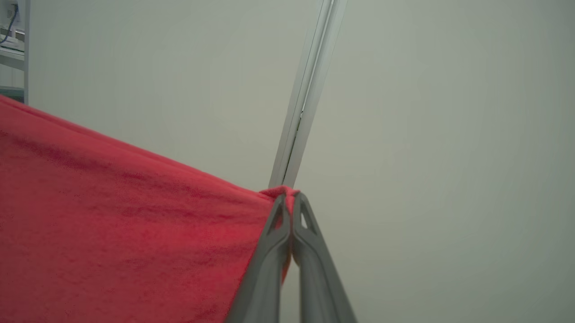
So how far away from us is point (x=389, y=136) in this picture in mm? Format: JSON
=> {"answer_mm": 541}
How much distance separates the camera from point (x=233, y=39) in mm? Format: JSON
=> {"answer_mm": 583}
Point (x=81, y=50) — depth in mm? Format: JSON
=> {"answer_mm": 684}
